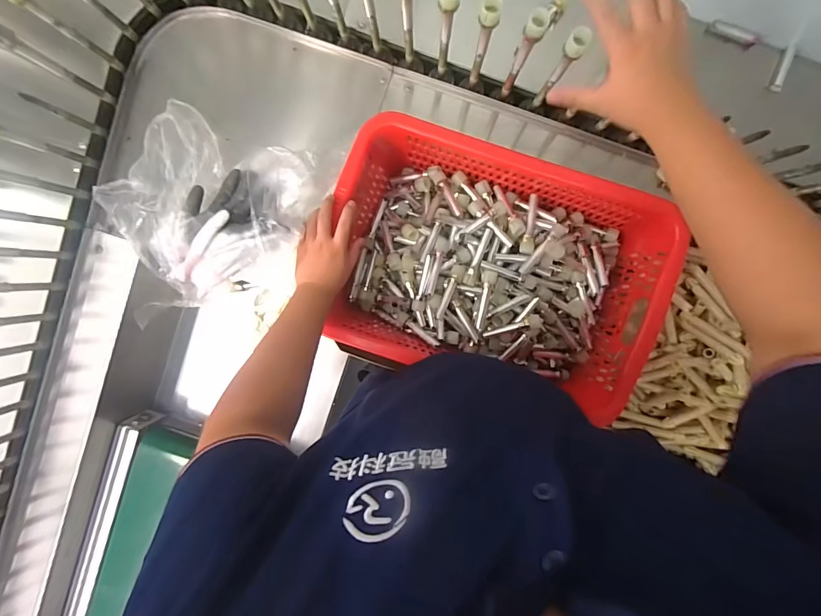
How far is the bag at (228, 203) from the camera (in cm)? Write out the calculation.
Edge pixels: (281, 147), (188, 306)
True size ~ 27.5 cm
Apparent size = sqrt((281 - 188)**2 + (306 - 147)**2) = 184 px
Focal length ~ 400 px
Distance from the camera = focal length * true size / apparent size = 400 * 27.5 / 184 = 59.8 cm
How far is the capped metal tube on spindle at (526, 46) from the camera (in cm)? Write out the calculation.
Edge pixels: (549, 10), (500, 96)
True size ~ 12.7 cm
Apparent size = sqrt((549 - 500)**2 + (96 - 10)**2) = 99 px
Distance from the camera = focal length * true size / apparent size = 400 * 12.7 / 99 = 51.3 cm
